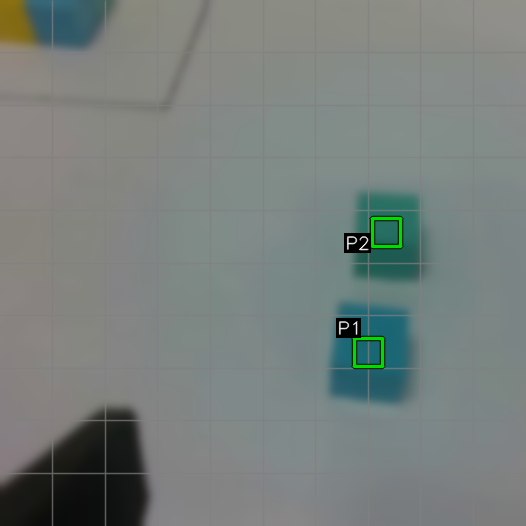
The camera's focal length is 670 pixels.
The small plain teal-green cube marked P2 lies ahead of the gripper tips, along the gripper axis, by 28 cm.
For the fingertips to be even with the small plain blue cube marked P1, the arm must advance 21 cm.
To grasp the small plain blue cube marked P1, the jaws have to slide right.
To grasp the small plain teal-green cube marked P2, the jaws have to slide right.
